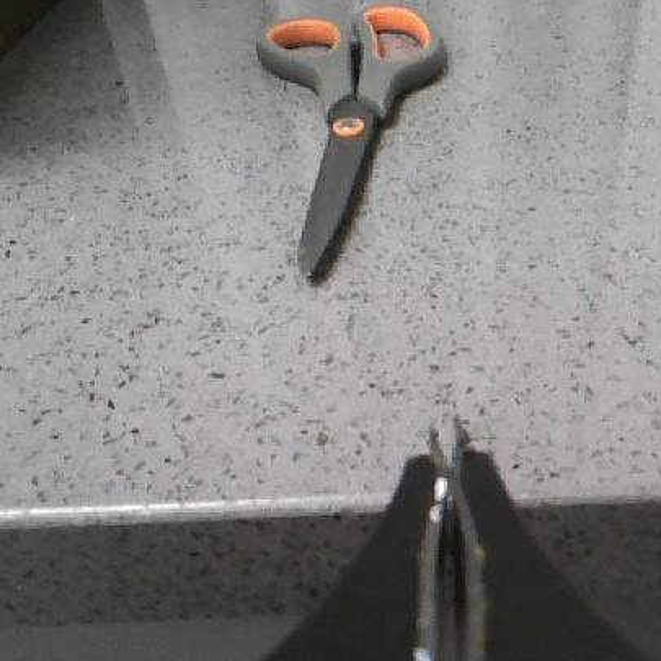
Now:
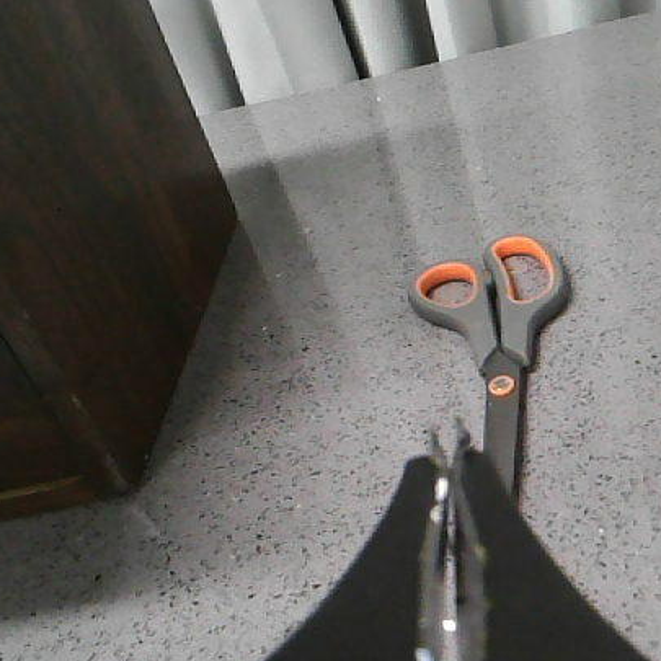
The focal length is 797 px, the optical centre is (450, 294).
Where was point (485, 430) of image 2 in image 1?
[320, 170]
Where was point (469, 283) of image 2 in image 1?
[330, 41]
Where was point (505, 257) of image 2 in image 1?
[377, 29]
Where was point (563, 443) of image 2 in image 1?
[411, 190]
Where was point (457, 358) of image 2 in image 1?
[303, 109]
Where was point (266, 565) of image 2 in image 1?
[13, 269]
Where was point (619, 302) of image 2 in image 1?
[498, 81]
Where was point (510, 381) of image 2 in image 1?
[359, 123]
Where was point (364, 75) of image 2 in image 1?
out of view
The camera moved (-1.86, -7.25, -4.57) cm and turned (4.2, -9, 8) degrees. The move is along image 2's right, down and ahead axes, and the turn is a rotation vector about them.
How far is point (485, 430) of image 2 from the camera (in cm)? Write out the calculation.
Same point in image 1: (320, 170)
Lens distortion: small
Corrected for the turn = (320, 170) rotated by (-4.2, 9, -8) degrees = (435, 241)
Disparity in y = 241 - 430 = -189 px
Pixels from centre = 241 - 294 = -53 px
Depth = (focal length * move down - pixels from centre * move ahead) / disparity = (797 * (-7.25) - (-53) * (-4.57)) / (-189) = (-5778.25 - 242.21) / (-189) = -6020.46 / (-189) = 31.9 cm
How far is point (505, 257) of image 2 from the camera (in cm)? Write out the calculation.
Same point in image 1: (377, 29)
Lens distortion: small
Corrected for the turn = (377, 29) rotated by (-4.2, 9, -8) degrees = (471, 97)
Disparity in y = 97 - 257 = -160 px
Pixels from centre = 97 - 294 = -197 px
Depth = (focal length * move down - pixels from centre * move ahead) / disparity = (797 * (-7.25) - (-197) * (-4.57)) / (-160) = (-5778.25 - 900.29) / (-160) = -6678.54 / (-160) = 41.7 cm
